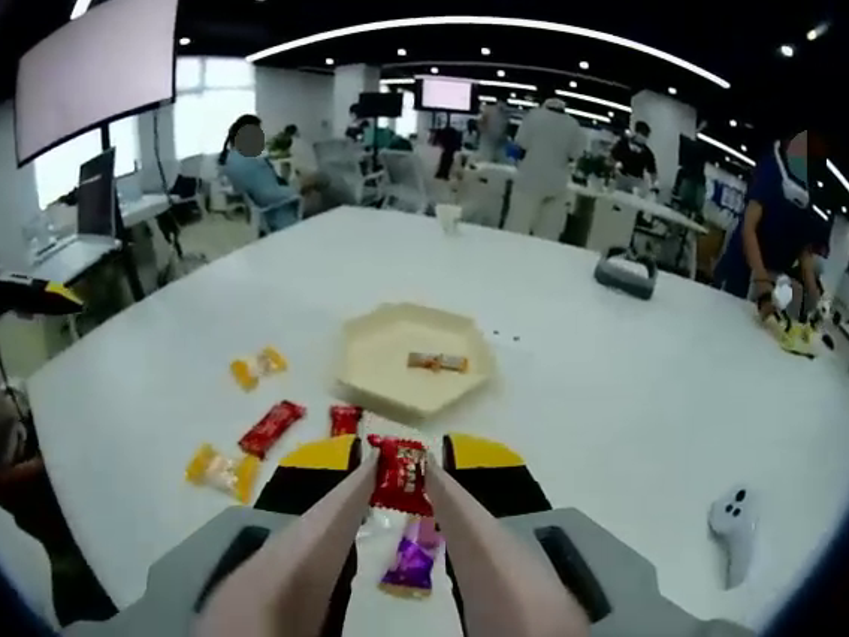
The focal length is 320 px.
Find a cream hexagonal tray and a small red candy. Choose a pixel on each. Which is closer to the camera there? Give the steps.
Cream hexagonal tray: at (392, 331), depth ≈ 48.2 cm
Small red candy: at (269, 428), depth ≈ 29.6 cm
Depths: 29.6 < 48.2
Closer: small red candy
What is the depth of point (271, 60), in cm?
439.0
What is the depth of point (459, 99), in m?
2.51
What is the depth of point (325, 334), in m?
0.48
